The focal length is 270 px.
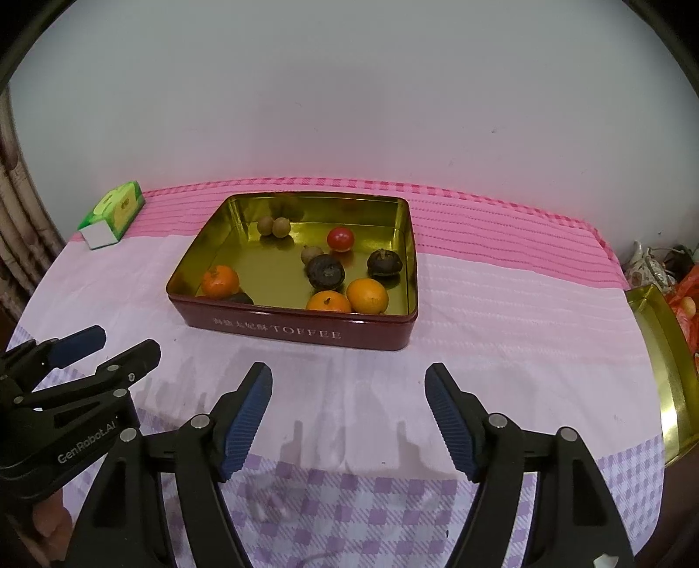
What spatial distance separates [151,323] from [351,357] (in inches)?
9.11

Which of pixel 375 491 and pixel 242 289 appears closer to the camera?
pixel 375 491

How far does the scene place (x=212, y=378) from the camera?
21.7 centimetres

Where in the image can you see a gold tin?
(668, 362)

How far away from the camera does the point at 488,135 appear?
31.6cm

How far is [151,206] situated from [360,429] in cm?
54.1

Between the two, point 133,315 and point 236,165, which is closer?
point 133,315

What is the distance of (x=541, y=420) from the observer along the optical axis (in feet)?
0.603

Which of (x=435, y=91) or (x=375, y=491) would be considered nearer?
(x=375, y=491)

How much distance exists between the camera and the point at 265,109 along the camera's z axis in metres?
0.337

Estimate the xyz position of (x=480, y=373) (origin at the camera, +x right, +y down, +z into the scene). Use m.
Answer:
(0.121, 0.070, 0.219)

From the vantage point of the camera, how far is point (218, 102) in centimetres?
32.2

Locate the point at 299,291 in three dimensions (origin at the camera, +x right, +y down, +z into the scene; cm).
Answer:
(-5.1, -0.6, 27.9)

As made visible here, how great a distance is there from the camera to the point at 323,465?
0.175 m

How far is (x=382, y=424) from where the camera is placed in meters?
0.196

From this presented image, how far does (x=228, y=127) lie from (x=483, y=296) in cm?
46.3

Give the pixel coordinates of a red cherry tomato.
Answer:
(340, 238)

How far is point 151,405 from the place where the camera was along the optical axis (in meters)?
0.194

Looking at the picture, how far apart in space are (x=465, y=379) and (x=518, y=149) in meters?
0.363

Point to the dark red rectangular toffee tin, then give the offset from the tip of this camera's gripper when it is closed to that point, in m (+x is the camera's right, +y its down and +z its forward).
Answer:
(306, 335), offset (-0.037, -0.004, 0.098)
